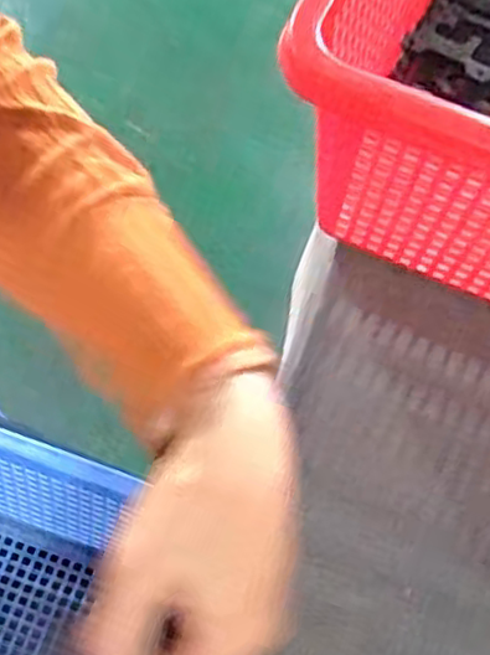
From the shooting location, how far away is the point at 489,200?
342mm

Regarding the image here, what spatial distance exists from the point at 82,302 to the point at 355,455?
0.148 meters

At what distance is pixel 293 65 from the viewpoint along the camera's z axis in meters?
0.312

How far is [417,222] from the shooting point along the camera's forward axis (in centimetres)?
38.2

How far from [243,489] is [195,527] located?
20mm

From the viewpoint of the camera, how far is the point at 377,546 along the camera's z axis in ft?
1.165

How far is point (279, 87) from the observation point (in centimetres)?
149.7

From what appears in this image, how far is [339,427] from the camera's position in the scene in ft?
1.221

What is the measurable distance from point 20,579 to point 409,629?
235 mm

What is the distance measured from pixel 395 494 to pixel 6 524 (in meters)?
0.237

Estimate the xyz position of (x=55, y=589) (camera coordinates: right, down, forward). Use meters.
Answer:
(-0.114, 0.158, 0.446)

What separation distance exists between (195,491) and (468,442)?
0.182 meters

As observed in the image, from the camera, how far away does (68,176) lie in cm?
30.3

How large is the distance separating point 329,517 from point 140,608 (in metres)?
0.130

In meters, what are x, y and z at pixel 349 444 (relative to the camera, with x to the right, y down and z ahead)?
(0.048, 0.056, 0.370)

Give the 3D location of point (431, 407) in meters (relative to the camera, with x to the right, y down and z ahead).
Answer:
(0.088, 0.041, 0.391)

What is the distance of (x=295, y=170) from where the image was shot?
152.9cm

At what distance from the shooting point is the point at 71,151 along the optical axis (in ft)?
1.011
